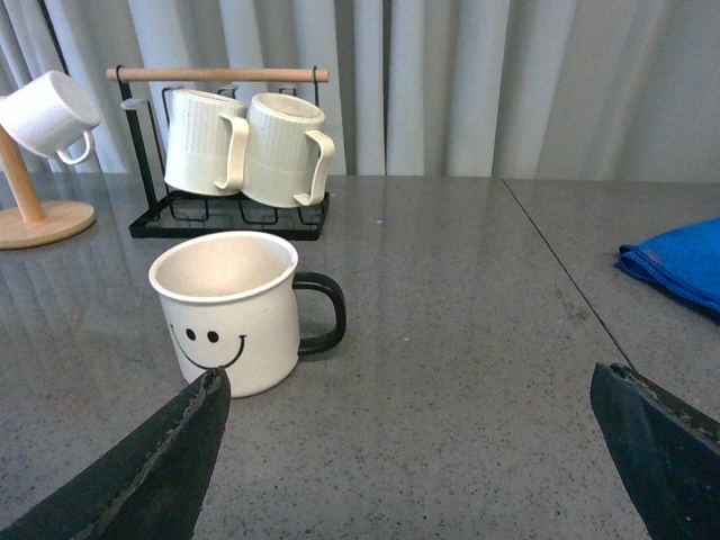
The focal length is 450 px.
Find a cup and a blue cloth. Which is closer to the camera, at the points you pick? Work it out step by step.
Cup: pixel (233, 309), depth ≈ 26.1 cm
Blue cloth: pixel (681, 262), depth ≈ 41.6 cm
Comparison: 26.1 < 41.6
Answer: cup
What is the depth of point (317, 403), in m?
0.299
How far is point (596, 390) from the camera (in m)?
0.097
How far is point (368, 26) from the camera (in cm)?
62.6
